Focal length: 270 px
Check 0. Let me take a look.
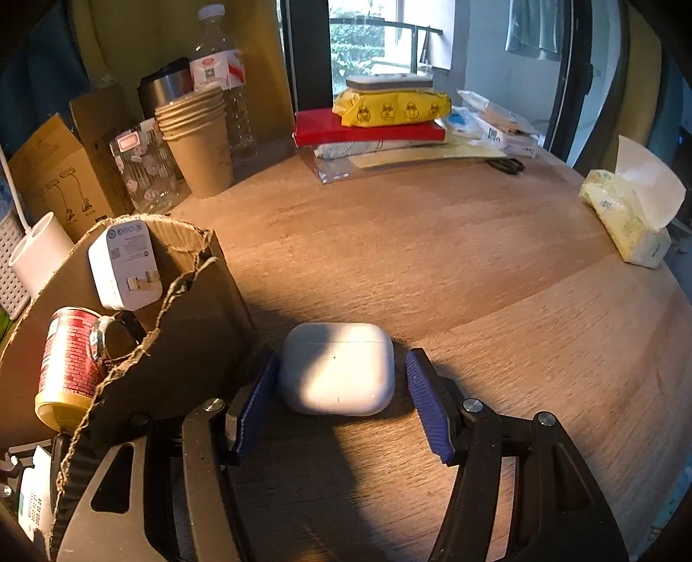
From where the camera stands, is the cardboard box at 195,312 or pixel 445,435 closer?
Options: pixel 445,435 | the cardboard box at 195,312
pixel 445,435
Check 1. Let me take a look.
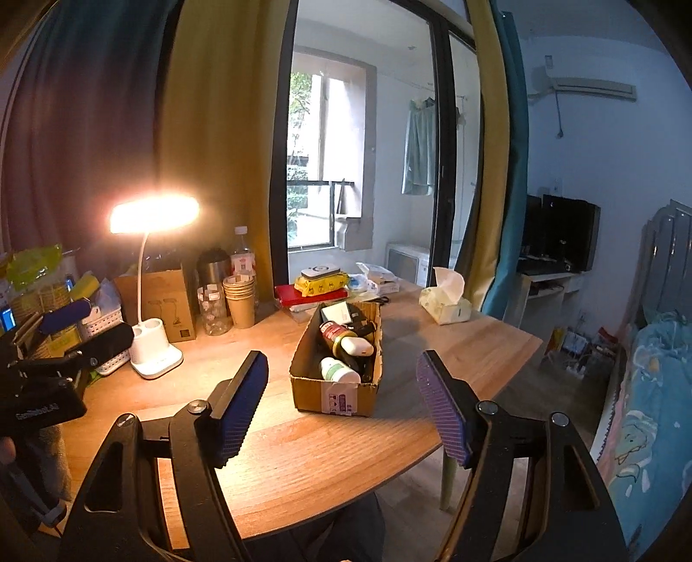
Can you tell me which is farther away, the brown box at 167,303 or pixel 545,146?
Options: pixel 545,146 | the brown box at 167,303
pixel 545,146
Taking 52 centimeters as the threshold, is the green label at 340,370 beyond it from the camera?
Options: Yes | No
No
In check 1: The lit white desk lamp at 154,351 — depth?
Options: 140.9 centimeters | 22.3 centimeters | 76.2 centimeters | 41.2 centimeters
41.2 centimeters
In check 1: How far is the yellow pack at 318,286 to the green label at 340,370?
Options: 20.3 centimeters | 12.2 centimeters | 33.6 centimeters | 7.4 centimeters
33.6 centimeters
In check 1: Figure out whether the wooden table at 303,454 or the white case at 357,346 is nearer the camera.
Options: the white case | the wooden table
the wooden table
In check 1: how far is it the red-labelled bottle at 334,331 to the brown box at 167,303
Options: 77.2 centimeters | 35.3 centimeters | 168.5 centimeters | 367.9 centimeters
35.3 centimeters
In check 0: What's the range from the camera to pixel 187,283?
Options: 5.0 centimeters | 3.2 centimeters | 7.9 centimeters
7.9 centimeters
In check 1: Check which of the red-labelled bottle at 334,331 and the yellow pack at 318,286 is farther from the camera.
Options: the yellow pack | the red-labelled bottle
the yellow pack
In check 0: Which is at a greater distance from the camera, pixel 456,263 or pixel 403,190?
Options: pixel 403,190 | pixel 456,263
pixel 403,190
